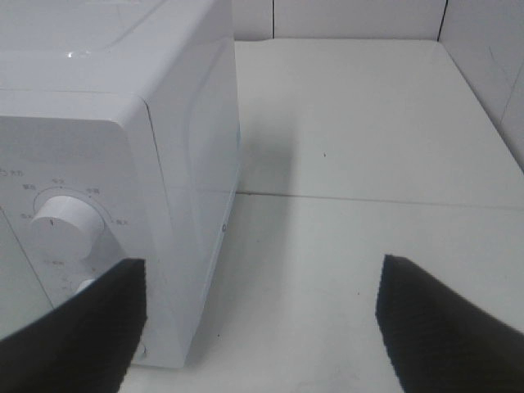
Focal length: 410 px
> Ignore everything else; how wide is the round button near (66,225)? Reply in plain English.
3.4 cm, roughly.
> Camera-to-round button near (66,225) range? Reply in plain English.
Estimated at 22.9 cm.
